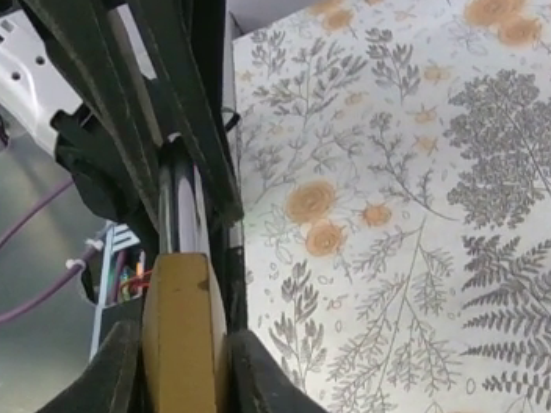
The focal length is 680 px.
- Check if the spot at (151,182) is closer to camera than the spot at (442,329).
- Yes
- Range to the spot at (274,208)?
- 52.3 cm
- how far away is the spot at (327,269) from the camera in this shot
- 46.5 cm
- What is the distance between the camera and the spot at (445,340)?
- 39.7 cm
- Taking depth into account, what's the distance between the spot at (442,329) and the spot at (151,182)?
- 29.6 cm
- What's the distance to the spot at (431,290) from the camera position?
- 42.3 cm
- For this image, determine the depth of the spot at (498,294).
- 40.4 cm
